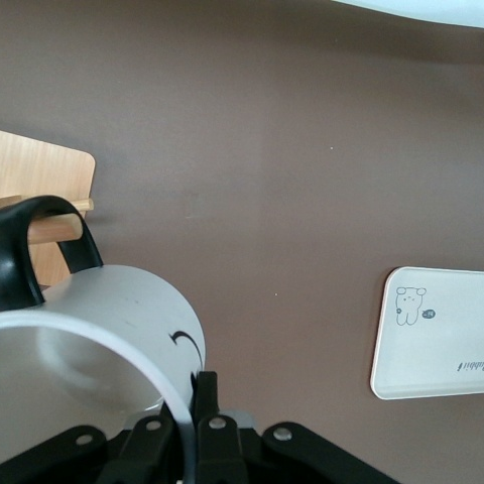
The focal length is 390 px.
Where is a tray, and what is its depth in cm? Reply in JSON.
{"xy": [459, 301], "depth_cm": 65.8}
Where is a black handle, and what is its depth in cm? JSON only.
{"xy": [15, 252], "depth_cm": 12.3}
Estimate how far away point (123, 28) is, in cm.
45.5
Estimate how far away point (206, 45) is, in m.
0.486
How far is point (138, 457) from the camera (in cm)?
9.7
